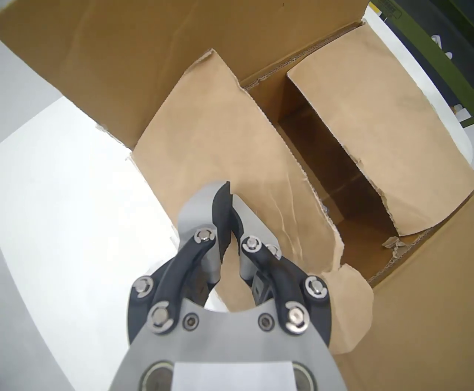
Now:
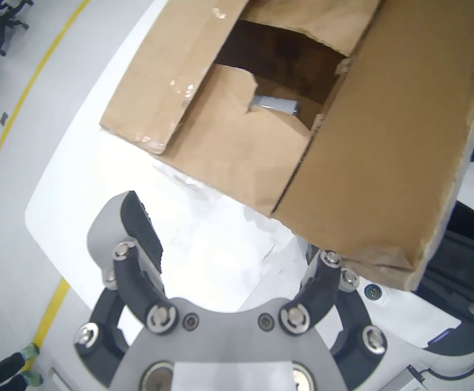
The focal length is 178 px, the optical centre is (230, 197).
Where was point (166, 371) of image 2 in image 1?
on the gripper
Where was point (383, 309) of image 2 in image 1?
hidden
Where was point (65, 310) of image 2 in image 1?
out of view
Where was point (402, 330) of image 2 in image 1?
out of view
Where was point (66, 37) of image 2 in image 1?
out of view
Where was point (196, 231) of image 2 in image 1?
hidden
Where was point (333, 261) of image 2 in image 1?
on the gripper
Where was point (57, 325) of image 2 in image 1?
out of view
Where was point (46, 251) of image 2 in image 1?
out of view
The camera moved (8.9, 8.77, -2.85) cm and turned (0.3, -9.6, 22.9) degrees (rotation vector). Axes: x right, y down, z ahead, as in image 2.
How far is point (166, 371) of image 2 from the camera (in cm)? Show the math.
In image 1: it moves with the camera, so can't triangulate
Estimated depth: about 5.1 cm
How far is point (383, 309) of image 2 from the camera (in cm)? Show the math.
In image 1: hidden, so can't triangulate
Estimated depth: about 36.5 cm
